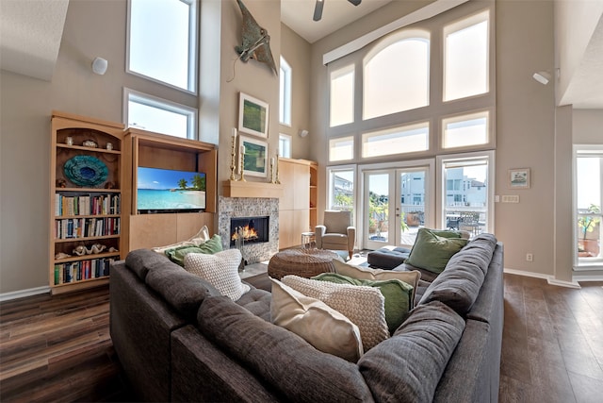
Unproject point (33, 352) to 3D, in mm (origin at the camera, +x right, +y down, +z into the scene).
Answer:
(-1964, 1105, 1862)

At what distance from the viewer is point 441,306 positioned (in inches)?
40.9

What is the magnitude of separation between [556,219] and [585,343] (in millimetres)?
2257

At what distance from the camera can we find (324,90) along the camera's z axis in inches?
257

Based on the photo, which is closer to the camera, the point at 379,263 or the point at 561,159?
the point at 379,263

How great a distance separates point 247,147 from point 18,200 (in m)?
2.85

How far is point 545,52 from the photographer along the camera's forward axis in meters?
3.83

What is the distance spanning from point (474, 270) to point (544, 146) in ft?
12.6

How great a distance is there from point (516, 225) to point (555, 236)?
457mm

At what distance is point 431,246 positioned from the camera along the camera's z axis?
255cm

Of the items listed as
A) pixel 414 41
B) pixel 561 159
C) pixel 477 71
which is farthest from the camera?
pixel 414 41

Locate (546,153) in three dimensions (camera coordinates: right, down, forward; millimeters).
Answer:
(3682, -721, 3812)

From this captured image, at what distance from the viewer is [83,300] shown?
2.78m

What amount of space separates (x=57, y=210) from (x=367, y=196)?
17.2ft

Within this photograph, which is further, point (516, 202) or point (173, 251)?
point (516, 202)

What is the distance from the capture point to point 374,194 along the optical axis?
227 inches

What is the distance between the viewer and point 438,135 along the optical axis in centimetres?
476

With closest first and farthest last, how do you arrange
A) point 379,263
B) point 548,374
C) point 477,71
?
point 548,374 < point 379,263 < point 477,71

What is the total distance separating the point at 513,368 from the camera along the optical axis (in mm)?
1779

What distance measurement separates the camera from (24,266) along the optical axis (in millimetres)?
2875

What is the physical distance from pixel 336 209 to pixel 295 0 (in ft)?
15.2

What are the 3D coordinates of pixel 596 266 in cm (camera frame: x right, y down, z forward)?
(438, 96, 377)

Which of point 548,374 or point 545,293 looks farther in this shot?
point 545,293
